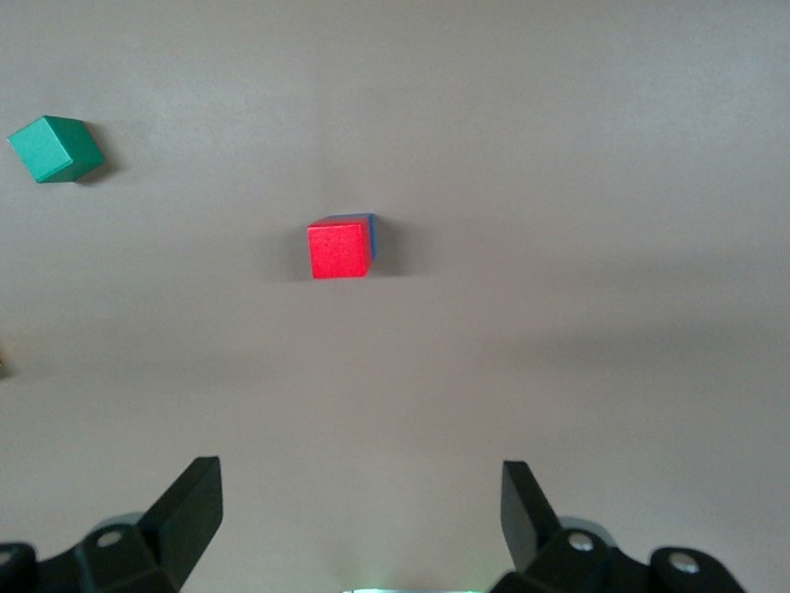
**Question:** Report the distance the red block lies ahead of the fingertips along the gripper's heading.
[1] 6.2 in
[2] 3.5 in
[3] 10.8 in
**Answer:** [3] 10.8 in

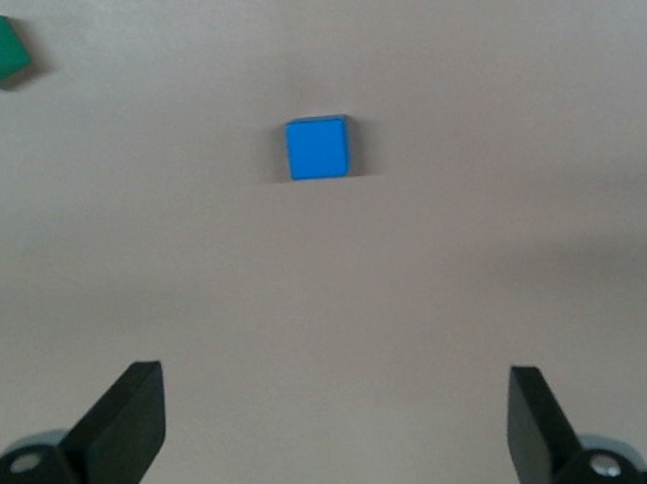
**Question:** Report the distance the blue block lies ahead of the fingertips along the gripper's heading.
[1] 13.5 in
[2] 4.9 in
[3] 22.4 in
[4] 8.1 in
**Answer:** [1] 13.5 in

